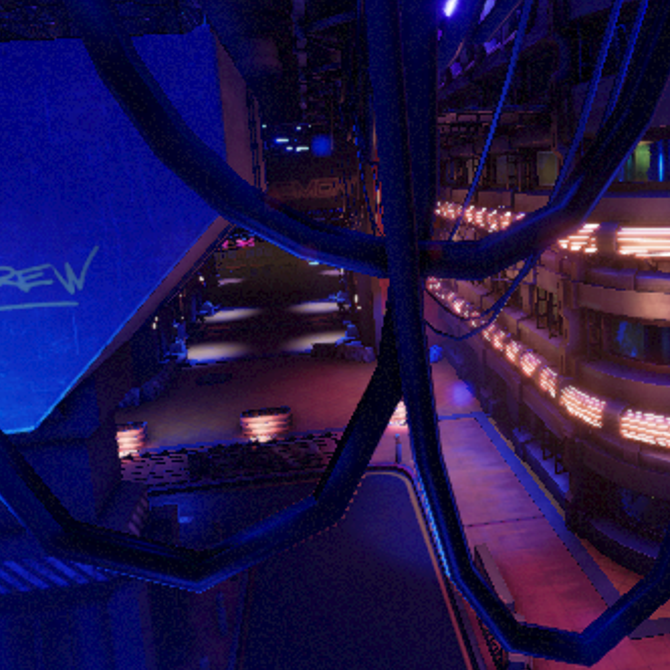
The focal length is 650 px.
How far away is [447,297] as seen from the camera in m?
33.4

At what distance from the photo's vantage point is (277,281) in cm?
7264

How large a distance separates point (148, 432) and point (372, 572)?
1543 centimetres

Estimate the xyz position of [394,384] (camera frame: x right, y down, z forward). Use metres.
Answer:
(0.17, 0.12, 1.77)

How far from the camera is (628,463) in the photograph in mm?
17259

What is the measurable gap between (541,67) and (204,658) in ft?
62.2

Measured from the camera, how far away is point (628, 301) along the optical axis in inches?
630

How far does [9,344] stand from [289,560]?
487 inches

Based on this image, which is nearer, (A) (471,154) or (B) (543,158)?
(B) (543,158)

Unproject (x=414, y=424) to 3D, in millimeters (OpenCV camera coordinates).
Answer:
(194, 201, 1555)

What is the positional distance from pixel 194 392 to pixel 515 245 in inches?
1418

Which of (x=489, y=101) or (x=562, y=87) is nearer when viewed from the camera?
(x=562, y=87)

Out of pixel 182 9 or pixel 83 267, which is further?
pixel 182 9

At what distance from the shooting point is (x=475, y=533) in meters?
20.5

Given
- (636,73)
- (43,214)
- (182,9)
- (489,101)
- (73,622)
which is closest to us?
(636,73)

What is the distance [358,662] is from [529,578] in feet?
17.0

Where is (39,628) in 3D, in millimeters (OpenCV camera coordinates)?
(-5922, 5806, 14514)

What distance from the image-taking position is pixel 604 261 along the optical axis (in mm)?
16231

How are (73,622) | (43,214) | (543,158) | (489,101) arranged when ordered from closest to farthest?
(43,214), (73,622), (543,158), (489,101)

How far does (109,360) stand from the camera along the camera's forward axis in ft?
49.5

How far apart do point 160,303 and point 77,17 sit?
1570 cm

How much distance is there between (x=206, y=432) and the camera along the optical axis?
30650mm

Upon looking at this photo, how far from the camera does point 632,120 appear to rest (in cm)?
151
